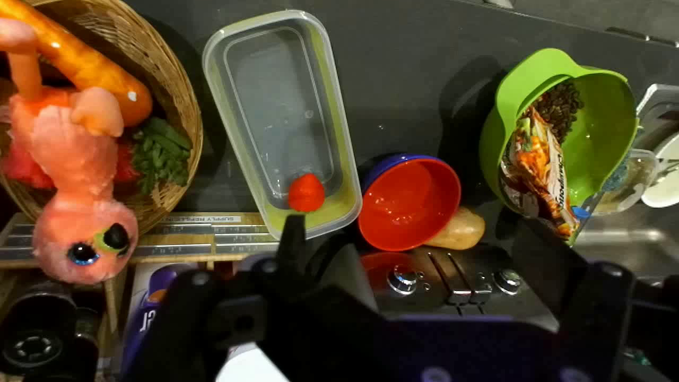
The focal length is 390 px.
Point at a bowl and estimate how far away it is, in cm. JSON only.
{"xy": [411, 198], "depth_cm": 54.0}
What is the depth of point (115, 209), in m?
0.350
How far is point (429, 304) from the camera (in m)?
0.476
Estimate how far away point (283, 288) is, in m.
0.105
